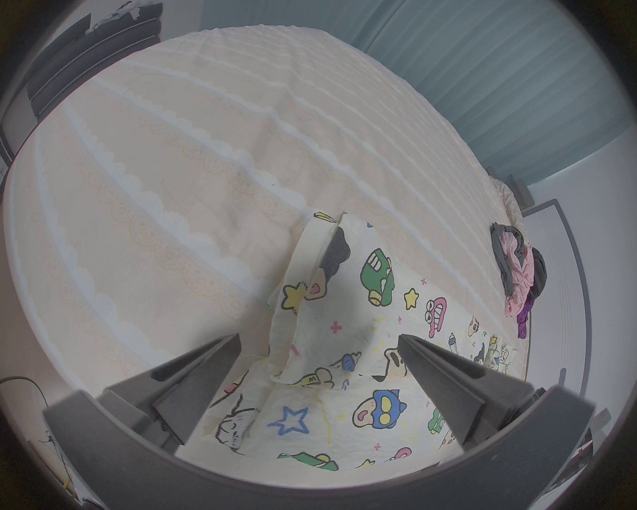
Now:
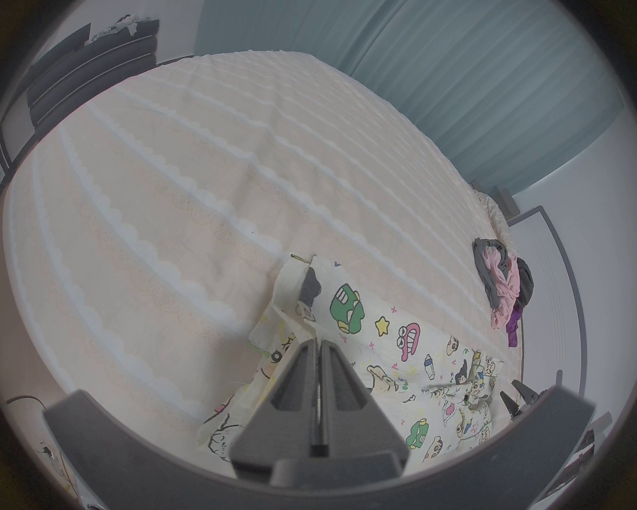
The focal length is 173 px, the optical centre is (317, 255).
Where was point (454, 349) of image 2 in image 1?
[475, 330]
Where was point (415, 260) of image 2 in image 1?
[439, 233]
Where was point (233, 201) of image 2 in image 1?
[252, 152]
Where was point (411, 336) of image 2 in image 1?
[438, 311]
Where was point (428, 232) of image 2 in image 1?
[450, 207]
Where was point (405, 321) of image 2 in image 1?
[433, 295]
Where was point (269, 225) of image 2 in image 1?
[291, 178]
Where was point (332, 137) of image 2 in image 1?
[353, 103]
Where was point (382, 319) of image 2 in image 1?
[412, 291]
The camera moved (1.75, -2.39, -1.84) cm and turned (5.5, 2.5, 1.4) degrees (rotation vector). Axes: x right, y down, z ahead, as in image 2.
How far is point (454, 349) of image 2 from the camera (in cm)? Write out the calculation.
Match in image 1: (475, 330)
Lens distortion: too large to triangulate
Estimated depth ≈ 22.1 cm
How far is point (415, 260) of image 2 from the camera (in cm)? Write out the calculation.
Match in image 1: (439, 233)
Lens distortion: too large to triangulate
Estimated depth ≈ 26.1 cm
